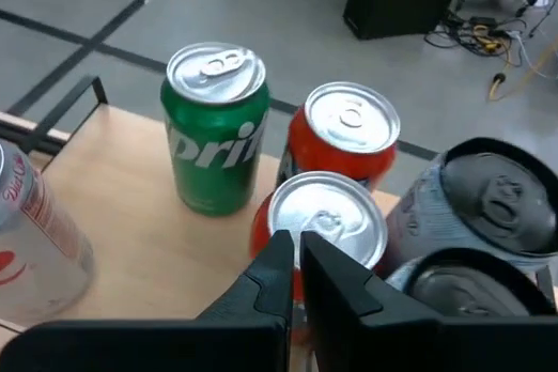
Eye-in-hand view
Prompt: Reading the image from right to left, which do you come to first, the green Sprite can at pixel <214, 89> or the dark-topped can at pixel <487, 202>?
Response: The dark-topped can.

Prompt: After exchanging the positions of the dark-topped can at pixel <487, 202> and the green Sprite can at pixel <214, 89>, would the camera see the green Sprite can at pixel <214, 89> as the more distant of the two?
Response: No.

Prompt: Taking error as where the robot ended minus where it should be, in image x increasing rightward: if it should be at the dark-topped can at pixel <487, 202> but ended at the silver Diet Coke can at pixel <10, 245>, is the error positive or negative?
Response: Negative.

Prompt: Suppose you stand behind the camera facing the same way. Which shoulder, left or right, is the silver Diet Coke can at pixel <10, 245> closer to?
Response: Left.

